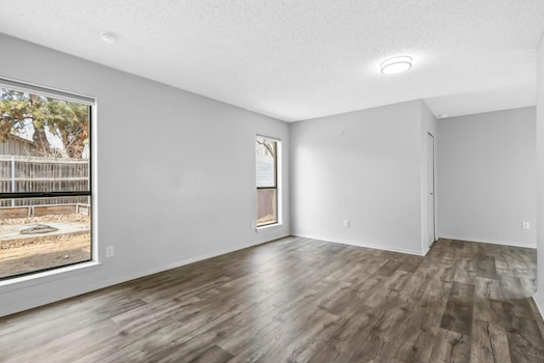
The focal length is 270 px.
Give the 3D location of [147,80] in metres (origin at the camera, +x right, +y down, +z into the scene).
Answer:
(-1.56, -1.26, 3.33)

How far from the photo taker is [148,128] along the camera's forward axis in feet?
10.9

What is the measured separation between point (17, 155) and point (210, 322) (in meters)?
2.33

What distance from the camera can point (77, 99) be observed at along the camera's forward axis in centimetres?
274

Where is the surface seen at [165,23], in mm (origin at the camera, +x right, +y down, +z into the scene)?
(-869, -1284, 2175)

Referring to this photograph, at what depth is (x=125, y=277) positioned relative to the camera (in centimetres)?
306

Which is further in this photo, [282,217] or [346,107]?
[282,217]

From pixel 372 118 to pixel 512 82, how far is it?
1.79 metres

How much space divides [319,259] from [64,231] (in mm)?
3255

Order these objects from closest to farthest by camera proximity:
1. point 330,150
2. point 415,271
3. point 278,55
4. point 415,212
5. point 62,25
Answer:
point 62,25, point 278,55, point 415,271, point 415,212, point 330,150

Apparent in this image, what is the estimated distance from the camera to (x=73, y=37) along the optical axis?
2.34m

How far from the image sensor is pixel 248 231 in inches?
192

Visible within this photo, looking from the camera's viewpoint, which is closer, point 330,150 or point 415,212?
point 415,212

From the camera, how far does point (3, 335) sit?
1950 millimetres

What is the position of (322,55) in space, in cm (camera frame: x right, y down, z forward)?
(50, -128, 283)

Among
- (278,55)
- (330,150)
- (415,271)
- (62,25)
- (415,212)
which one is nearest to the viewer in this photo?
(62,25)

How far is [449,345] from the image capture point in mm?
2019

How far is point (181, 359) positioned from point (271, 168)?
4284 mm

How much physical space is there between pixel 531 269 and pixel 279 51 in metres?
4.28

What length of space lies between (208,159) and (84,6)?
94.7 inches

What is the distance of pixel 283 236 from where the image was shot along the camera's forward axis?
5721 mm

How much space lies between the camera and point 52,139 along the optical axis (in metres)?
2.61

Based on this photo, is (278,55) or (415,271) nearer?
(278,55)
